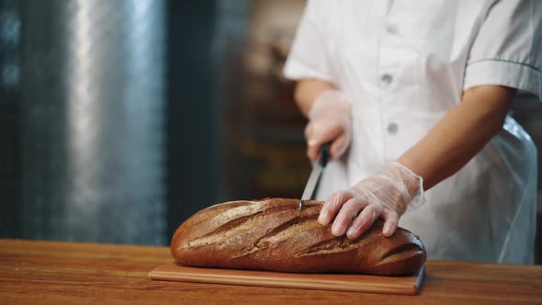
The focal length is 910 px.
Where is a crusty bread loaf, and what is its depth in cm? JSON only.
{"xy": [288, 241], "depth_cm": 127.7}
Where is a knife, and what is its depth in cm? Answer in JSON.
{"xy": [315, 174], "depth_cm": 147.9}
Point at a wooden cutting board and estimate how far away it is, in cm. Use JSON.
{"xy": [292, 279], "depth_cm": 123.2}
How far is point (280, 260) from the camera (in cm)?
127.4
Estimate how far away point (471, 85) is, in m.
1.464
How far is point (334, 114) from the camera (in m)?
1.669
